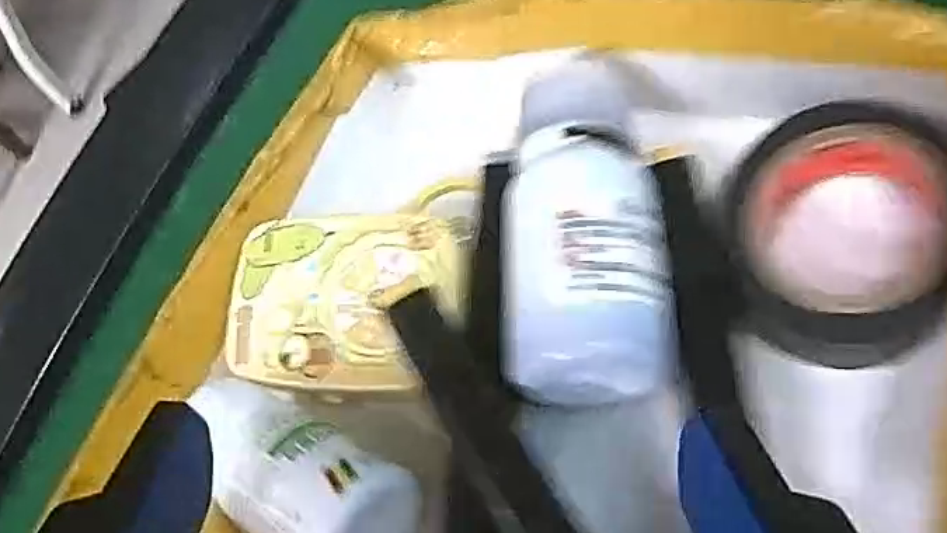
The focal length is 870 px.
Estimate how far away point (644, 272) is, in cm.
17.2
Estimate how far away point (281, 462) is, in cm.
17.8
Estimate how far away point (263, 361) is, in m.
0.21
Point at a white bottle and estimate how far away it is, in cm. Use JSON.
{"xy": [588, 268], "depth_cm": 17.4}
